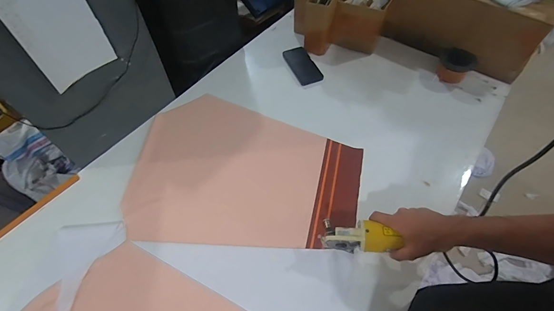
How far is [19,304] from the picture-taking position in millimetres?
555

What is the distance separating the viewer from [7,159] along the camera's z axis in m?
1.275

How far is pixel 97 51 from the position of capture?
0.618 meters

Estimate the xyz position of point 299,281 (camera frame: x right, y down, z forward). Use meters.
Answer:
(0.045, 0.258, 0.591)

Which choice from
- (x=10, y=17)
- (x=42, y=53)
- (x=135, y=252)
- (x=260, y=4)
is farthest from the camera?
(x=260, y=4)

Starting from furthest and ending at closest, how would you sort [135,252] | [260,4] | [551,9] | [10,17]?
1. [260,4]
2. [551,9]
3. [135,252]
4. [10,17]

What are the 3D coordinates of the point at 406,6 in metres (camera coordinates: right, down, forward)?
(0.431, -0.496, 0.962)

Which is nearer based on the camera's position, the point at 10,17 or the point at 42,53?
the point at 10,17

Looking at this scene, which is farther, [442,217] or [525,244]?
[442,217]

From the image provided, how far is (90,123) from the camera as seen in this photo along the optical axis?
2.468 ft

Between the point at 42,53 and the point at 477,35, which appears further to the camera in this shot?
the point at 477,35

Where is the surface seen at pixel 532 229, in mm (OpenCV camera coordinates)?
(365, 106, 412)

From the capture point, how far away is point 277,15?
1278 mm

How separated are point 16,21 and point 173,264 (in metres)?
0.520

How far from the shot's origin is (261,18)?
127.7 centimetres

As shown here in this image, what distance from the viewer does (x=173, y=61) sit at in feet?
2.827

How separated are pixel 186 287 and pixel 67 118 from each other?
44.4cm

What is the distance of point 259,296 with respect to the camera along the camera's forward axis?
0.571 metres

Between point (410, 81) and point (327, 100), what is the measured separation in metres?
0.269

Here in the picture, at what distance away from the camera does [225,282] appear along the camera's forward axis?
1.907 feet

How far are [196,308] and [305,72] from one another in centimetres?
72.7

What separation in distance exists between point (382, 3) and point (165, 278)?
102.9 cm

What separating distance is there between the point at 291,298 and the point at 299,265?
6.6 centimetres
